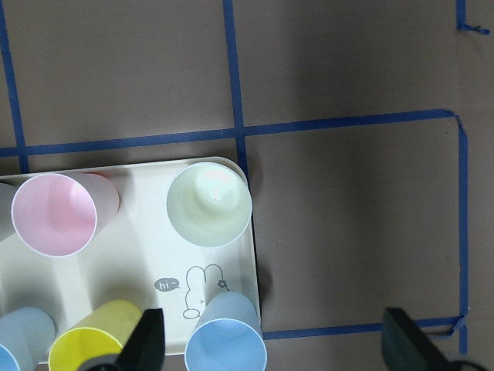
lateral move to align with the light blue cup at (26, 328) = left 10 in
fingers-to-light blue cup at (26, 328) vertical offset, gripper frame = down 4 in
